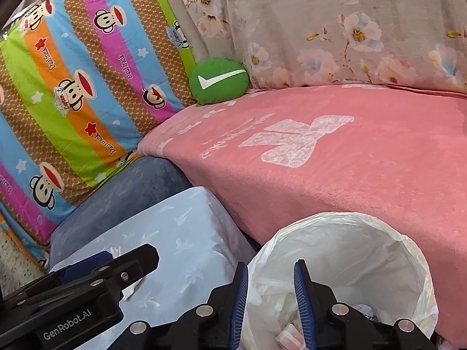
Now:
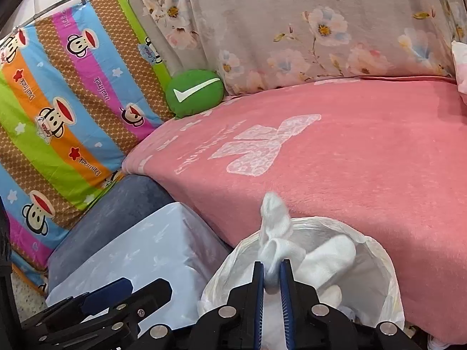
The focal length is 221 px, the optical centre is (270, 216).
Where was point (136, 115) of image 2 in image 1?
[158, 97]
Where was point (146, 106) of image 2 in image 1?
[169, 90]
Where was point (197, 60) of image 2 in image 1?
[224, 50]
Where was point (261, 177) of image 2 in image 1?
[299, 169]
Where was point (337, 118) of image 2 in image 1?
[369, 122]
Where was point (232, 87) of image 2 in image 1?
[258, 80]
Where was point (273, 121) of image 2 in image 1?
[303, 118]
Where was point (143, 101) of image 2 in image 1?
[165, 84]
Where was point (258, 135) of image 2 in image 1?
[290, 129]
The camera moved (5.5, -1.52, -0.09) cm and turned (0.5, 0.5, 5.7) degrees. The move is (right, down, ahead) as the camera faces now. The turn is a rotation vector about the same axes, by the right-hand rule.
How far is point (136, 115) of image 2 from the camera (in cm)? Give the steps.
In image 1: (158, 97)
Lens distortion: too large to triangulate
Estimated depth ≈ 95.2 cm
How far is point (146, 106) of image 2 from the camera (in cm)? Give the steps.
In image 1: (169, 90)
Lens distortion: too large to triangulate
Estimated depth ≈ 99.0 cm
